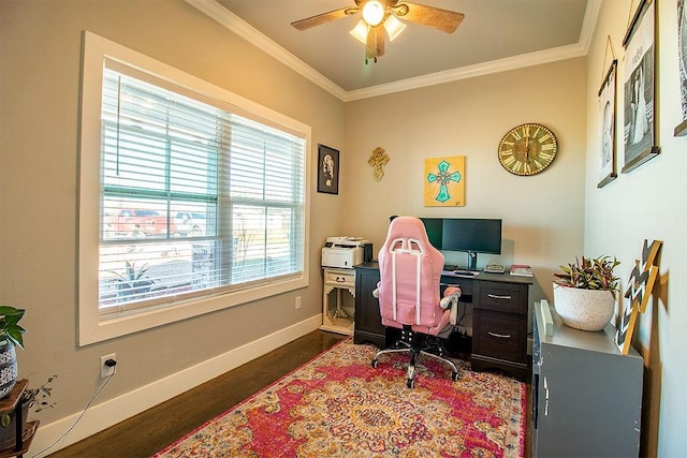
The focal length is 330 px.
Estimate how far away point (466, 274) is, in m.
2.846
